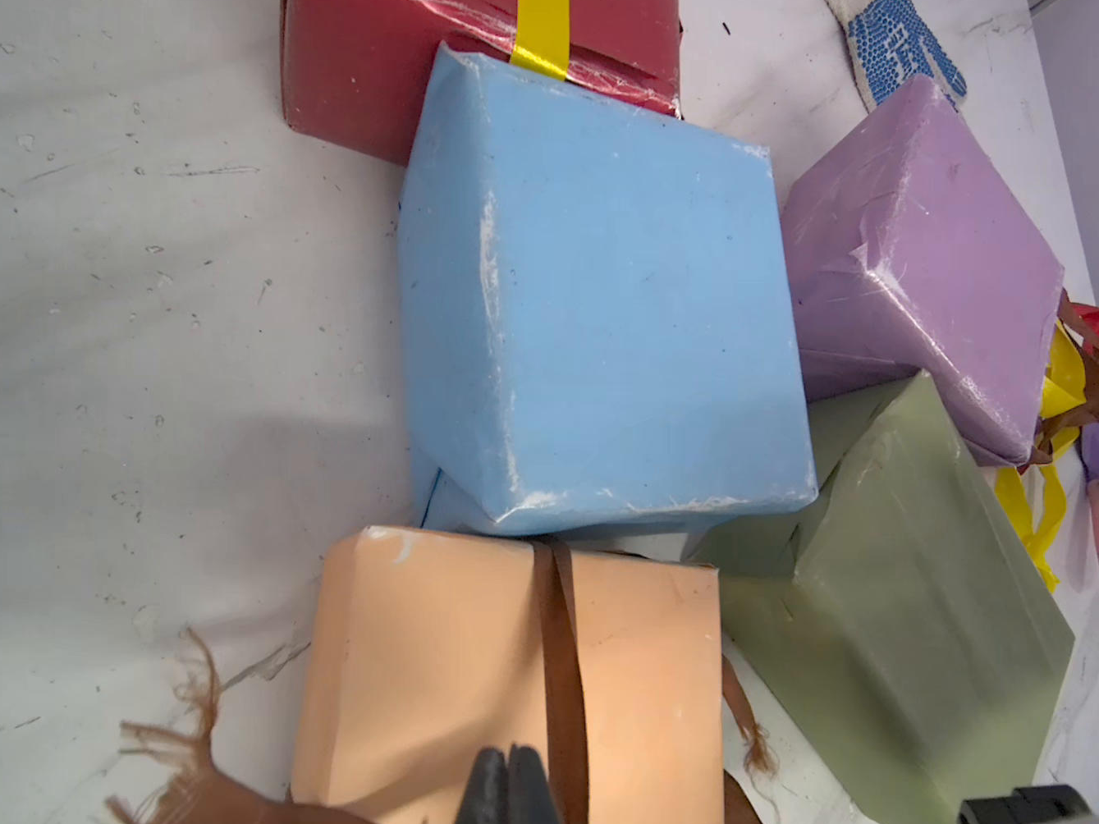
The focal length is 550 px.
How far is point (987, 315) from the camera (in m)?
0.267
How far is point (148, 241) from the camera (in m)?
0.190
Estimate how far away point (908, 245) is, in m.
0.244
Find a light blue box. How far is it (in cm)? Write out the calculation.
Location: (606, 400)
Endpoints: (594, 94), (614, 522)
Apparent size = sqrt((614 - 594)**2 + (522 - 94)**2) = 428 px
True size ~ 12.9 cm
Depth = focal length * true size / apparent size = 550 * 12.9 / 428 = 16.6 cm
